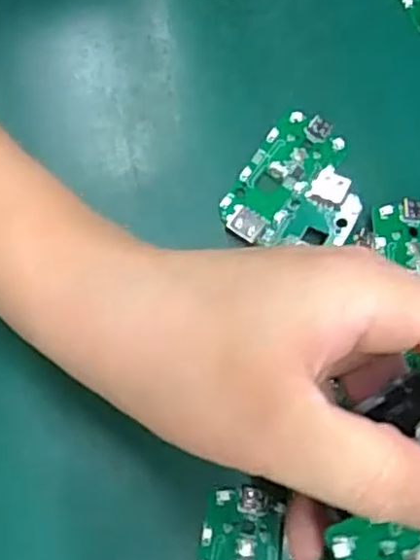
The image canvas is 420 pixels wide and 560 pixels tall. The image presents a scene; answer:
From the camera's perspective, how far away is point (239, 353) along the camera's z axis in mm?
151

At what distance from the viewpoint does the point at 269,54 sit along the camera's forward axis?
0.988ft

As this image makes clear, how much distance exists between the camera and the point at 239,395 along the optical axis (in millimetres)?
151

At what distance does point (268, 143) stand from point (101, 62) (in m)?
0.082

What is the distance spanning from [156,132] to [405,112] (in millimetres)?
110

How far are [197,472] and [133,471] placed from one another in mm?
23

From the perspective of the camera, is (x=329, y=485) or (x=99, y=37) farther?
(x=99, y=37)

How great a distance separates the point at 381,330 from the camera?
0.161 metres

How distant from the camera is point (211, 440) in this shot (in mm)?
155

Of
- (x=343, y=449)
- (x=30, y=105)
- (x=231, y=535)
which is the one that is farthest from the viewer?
(x=30, y=105)

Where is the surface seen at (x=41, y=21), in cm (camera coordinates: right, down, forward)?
(-7.8, -11.9, 30.4)

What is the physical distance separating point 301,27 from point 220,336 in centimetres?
20.4

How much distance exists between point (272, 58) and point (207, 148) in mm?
56

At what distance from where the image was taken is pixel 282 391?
152mm

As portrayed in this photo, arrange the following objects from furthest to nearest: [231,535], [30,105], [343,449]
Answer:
[30,105]
[231,535]
[343,449]

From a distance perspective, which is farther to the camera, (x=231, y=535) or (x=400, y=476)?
(x=231, y=535)

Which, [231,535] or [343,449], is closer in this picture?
[343,449]

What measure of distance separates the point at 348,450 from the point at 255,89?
0.614 feet

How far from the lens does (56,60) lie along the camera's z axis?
0.295 m

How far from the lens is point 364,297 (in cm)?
15.8

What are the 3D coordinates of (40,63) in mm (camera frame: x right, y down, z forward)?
(-75, -96, 295)

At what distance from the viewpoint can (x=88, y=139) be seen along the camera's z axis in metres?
0.282

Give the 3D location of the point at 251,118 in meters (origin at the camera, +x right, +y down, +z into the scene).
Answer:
(0.018, -0.069, 0.288)
